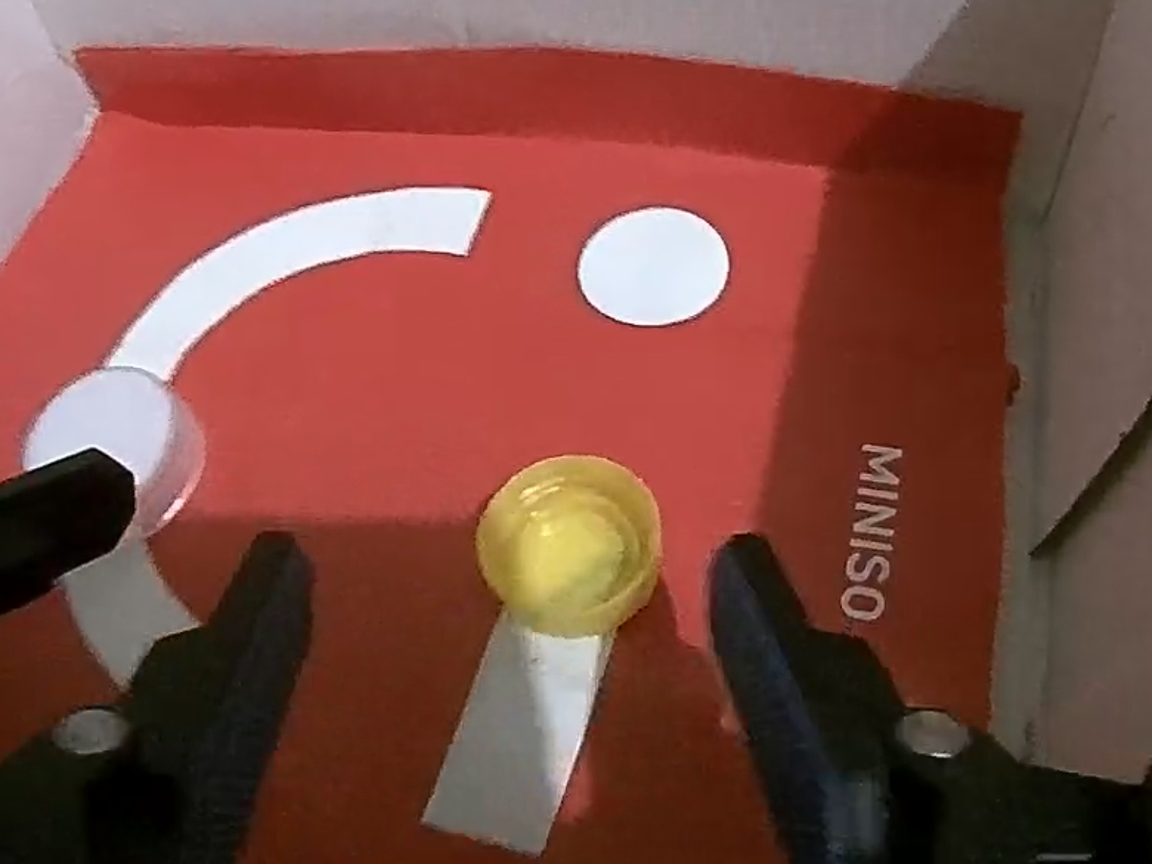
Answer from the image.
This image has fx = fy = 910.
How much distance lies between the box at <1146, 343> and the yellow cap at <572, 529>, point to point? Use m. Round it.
Around 0.10 meters.

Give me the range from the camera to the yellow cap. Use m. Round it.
About 0.15 meters.

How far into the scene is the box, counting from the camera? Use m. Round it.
I'd say 0.11 meters.

